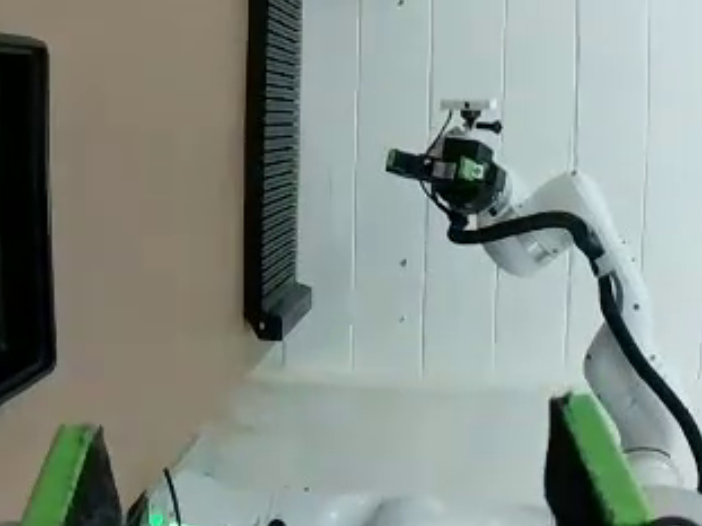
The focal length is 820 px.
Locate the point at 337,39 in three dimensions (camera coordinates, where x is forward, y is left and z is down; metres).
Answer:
(2.113, 0.037, -0.593)

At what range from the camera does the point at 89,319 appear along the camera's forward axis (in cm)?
56.4

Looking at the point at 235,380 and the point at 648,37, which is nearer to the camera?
the point at 235,380

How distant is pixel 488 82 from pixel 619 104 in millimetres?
353

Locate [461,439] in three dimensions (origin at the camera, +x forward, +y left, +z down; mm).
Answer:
(2153, -295, 477)

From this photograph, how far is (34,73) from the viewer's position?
413 mm

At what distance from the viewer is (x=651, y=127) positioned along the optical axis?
2.022 m

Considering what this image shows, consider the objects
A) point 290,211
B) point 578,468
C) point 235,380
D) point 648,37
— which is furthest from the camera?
point 648,37

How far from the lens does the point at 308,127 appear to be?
7.065 feet

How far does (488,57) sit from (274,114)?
1.243 meters

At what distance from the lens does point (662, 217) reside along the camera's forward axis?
2.043 m

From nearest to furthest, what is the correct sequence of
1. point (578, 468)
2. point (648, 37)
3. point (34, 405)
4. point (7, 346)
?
point (578, 468), point (7, 346), point (34, 405), point (648, 37)

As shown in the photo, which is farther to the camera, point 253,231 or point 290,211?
point 290,211

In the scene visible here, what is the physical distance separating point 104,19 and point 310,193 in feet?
5.325

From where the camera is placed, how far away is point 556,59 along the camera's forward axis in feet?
6.685

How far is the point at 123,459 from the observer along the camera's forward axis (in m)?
0.626

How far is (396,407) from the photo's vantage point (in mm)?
2177

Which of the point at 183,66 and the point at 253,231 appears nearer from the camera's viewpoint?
the point at 183,66

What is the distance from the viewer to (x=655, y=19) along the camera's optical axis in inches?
78.14

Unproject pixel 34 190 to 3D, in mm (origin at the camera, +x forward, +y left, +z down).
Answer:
(427, 175, -37)

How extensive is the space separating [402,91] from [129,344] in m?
1.593

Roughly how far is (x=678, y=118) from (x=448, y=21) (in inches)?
26.21

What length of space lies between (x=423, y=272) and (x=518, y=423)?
48.0 cm
